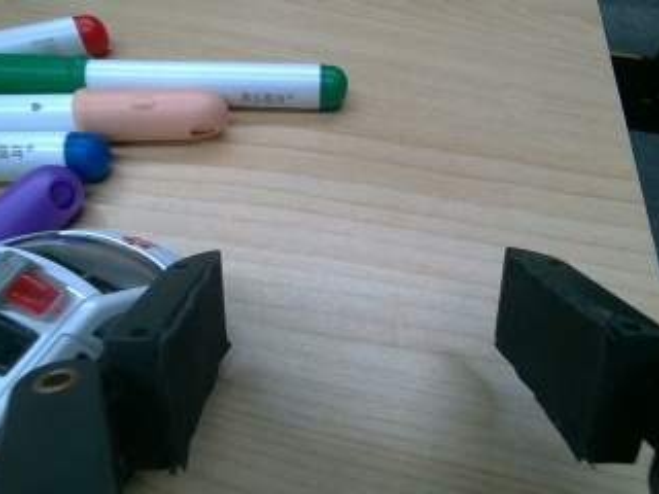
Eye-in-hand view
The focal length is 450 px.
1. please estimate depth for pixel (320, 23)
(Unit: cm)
Around 20.0 centimetres.
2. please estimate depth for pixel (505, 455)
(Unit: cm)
Around 10.2 centimetres.
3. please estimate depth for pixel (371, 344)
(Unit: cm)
Around 11.6 centimetres.
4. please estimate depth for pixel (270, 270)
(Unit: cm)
Around 12.8 centimetres.
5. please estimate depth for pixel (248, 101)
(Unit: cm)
Around 16.0 centimetres.
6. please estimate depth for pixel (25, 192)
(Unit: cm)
Around 11.9 centimetres.
